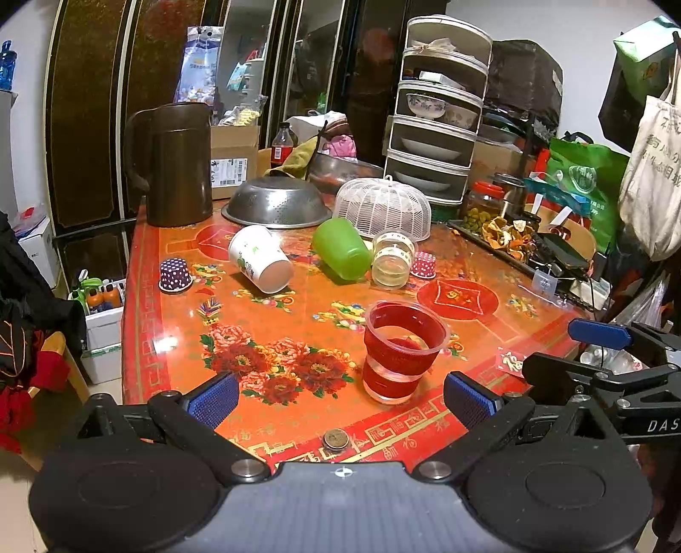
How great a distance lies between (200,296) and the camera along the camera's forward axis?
1.299 feet

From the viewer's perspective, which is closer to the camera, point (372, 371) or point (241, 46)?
point (372, 371)

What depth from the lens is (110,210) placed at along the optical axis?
987 mm

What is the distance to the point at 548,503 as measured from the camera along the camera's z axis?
0.041 m

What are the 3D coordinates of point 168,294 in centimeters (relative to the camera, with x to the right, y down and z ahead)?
(-23.5, -1.0, 38.8)

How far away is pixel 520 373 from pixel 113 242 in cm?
139.8

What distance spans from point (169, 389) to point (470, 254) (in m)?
0.634

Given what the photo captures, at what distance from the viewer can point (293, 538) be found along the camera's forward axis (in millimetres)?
41

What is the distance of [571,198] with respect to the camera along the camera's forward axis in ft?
2.828

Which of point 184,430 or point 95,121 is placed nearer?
point 184,430

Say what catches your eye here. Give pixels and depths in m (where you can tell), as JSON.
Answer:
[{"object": "tiered rack", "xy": [439, 128], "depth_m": 0.681}, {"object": "coin", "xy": [335, 438], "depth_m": 0.244}, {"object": "red band", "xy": [399, 362]}, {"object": "upturned steel colander", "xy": [277, 206], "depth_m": 0.634}, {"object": "clear jar-like cup", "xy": [392, 264]}, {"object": "green plastic cup", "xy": [341, 253], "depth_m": 0.447}]

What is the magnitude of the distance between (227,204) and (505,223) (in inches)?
26.87

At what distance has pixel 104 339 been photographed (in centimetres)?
96.9

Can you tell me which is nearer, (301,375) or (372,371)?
(372,371)

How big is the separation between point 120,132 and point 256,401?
1.184m

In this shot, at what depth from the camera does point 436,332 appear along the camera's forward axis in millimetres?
280

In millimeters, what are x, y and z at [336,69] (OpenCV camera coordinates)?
(-19, -1055, 1164)

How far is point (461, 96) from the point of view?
0.627 meters
